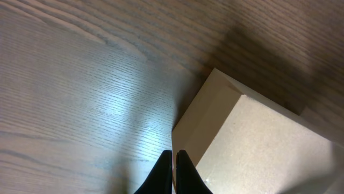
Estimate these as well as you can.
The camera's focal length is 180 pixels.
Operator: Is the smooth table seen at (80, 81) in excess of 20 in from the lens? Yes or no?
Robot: no
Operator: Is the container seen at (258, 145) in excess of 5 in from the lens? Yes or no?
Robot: yes
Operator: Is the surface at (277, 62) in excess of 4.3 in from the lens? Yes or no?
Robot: yes
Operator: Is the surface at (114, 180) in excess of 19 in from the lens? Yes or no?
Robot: no
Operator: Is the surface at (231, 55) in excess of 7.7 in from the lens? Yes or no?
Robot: yes
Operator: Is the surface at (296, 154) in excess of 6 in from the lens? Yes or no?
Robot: yes
